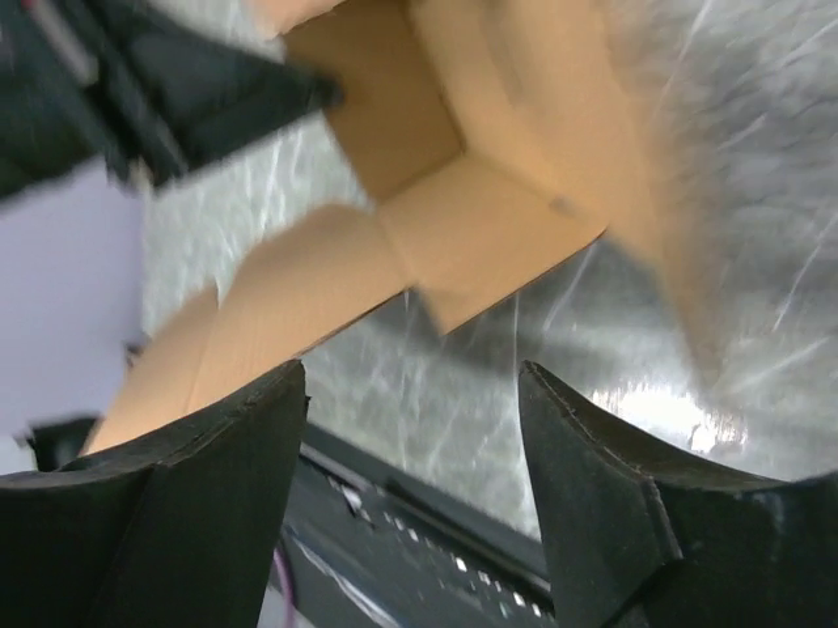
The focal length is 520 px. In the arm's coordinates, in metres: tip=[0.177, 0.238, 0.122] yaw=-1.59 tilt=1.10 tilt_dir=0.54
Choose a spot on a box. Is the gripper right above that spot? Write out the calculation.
Box: at (485, 127)
Spot straight below the gripper: (602, 349)
Error right in the image ~ -0.034 m
Error up in the image ~ 0.097 m
Image right, in the arm's axes = (cos(yaw), sin(yaw)) = (cos(-1.59), sin(-1.59)) = (-0.019, -1.000)
Image up, in the arm's axes = (-sin(yaw), cos(yaw)) = (1.000, -0.019)
Move = error right * image right + error up * image up = -0.034 * (-0.019, -1.000) + 0.097 * (1.000, -0.019) = (0.098, 0.032) m
New position = tip + move = (0.177, 0.238) + (0.098, 0.032) = (0.275, 0.270) m
Distance to move = sqrt(0.098**2 + 0.032**2) = 0.103 m
Lined up (within 0.02 m)? 0.103 >= 0.02, so no
